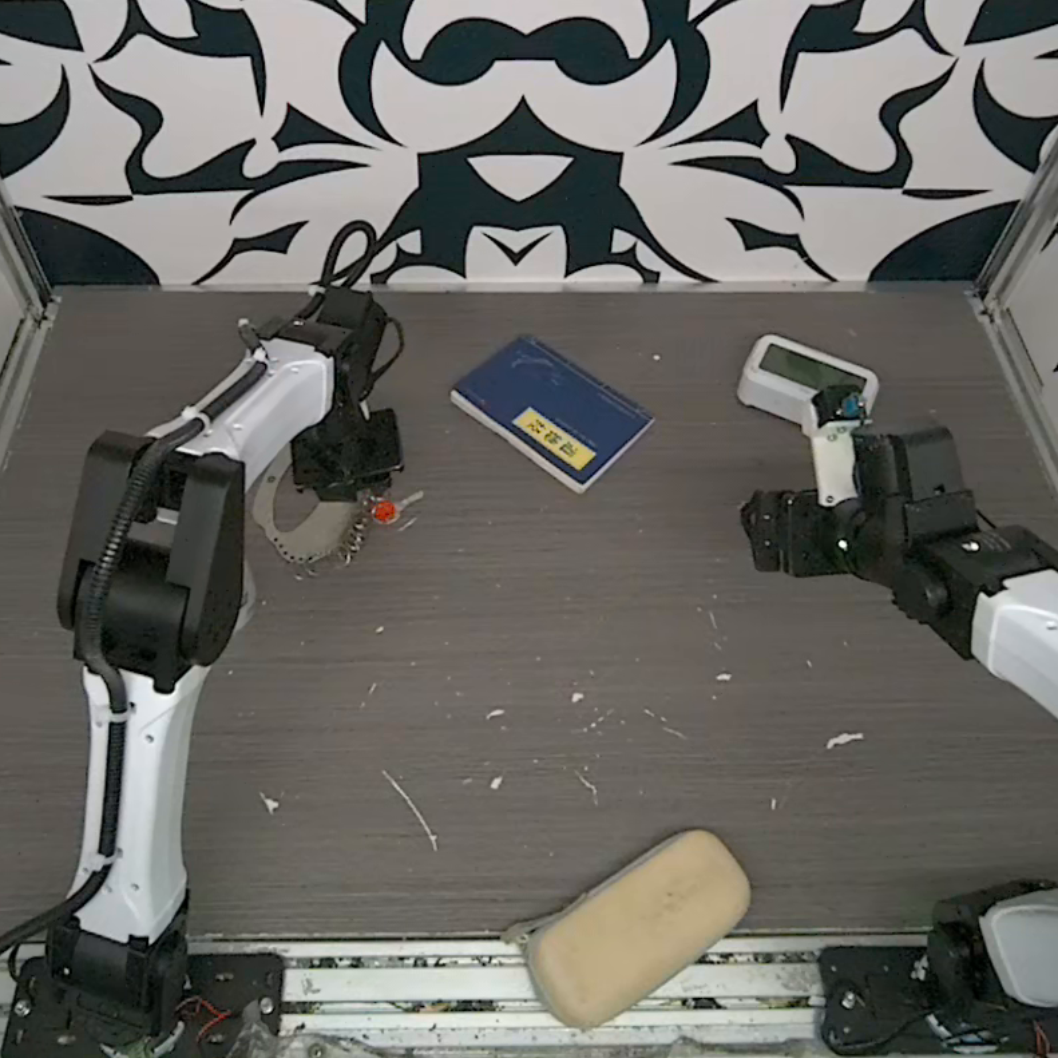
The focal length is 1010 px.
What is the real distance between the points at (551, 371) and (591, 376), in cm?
4.5
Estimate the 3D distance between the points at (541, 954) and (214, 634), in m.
0.366
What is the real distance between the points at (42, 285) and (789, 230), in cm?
91.8
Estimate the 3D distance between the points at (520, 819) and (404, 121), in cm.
70.8
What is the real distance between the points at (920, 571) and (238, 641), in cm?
59.7
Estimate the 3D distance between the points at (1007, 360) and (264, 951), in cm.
103.2
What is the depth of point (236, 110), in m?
1.083
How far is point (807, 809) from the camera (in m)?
0.852
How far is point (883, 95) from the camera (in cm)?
108.3
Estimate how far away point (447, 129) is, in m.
1.105
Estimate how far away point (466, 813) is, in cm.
85.4
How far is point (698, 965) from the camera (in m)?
0.784
